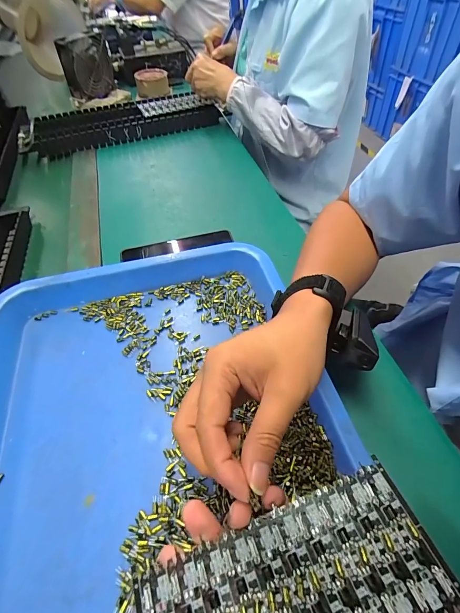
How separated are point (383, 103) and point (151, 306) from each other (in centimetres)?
214.1

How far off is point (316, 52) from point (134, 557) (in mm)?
694

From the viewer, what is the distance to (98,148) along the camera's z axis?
0.674m

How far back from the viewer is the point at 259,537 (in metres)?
0.188

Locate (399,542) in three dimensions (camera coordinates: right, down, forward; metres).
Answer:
(0.097, 0.135, 0.179)

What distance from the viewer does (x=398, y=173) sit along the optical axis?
294mm

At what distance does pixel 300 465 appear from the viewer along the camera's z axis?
0.275 meters

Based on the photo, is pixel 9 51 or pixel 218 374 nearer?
pixel 218 374

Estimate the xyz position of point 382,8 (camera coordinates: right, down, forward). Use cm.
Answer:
(80.4, -157.2, 164.9)

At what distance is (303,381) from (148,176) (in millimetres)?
532

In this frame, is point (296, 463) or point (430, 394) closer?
point (296, 463)

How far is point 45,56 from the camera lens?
784mm

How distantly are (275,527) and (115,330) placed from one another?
0.269 meters

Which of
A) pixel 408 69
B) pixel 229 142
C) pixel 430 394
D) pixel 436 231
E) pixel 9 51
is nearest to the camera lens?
pixel 436 231

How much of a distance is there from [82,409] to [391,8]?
230.6 centimetres

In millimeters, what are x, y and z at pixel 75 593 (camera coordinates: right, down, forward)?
(-114, 212, 231)

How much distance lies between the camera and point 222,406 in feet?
0.655

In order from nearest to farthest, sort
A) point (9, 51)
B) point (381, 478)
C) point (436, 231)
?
point (381, 478) → point (436, 231) → point (9, 51)

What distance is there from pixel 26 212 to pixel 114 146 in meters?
0.264

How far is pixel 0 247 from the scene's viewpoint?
48.5 cm

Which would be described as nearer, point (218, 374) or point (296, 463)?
point (218, 374)

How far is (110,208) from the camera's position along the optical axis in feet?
1.716

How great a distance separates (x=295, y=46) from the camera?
0.532 m
